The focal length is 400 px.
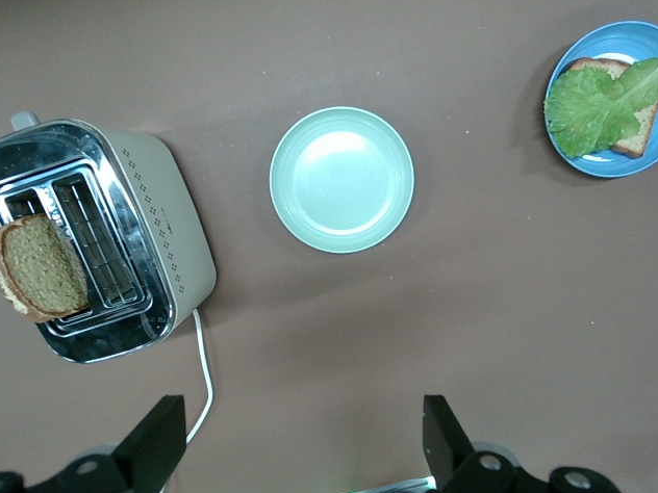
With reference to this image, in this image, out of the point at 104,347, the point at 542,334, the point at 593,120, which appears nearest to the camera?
the point at 104,347

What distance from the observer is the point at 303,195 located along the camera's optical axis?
57.8cm

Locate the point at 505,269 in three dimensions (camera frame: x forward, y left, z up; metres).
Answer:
(0.603, -0.265, -0.035)

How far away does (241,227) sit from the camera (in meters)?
0.594

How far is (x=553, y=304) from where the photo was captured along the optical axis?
61.2 cm

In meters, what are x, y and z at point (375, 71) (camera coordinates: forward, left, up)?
(0.555, -0.064, 0.241)

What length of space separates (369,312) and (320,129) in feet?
0.914

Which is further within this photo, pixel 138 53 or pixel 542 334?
pixel 542 334

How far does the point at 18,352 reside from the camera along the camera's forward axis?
0.632 metres

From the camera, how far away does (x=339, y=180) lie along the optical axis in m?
0.575

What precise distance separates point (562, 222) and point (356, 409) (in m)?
0.427

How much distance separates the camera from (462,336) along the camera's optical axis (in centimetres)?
62.2

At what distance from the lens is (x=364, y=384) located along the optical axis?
63.7 centimetres

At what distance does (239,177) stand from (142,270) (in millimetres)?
215

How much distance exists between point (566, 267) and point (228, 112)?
0.546m

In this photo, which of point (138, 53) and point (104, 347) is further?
point (138, 53)

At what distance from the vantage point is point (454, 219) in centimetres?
59.0

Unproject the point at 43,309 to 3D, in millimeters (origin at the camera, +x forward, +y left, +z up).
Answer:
(391, 279, -62)

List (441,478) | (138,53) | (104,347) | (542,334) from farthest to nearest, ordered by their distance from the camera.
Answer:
(542,334) > (138,53) > (104,347) > (441,478)

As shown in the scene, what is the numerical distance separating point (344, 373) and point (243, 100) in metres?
0.436

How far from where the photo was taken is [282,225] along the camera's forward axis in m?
0.594

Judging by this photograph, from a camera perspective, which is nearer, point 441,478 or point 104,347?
point 441,478

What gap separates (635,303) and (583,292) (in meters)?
0.084
